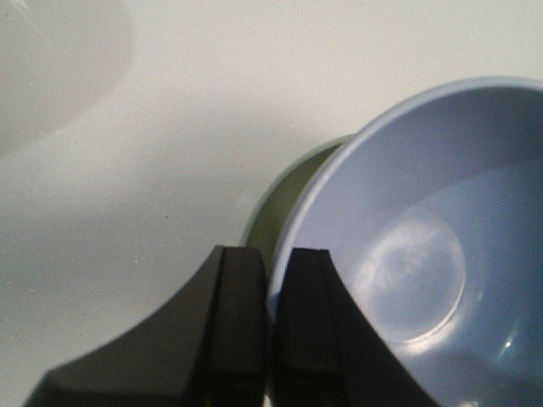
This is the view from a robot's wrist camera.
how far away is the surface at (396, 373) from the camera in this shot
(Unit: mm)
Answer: 71 millimeters
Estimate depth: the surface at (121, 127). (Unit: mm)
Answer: 217 millimeters
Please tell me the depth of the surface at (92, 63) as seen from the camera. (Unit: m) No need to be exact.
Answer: 0.22 meters
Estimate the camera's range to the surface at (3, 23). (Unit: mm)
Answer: 211 millimeters
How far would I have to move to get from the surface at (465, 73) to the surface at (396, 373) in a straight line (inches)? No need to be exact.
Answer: 9 inches
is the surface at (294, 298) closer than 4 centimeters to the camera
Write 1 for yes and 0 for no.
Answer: 0
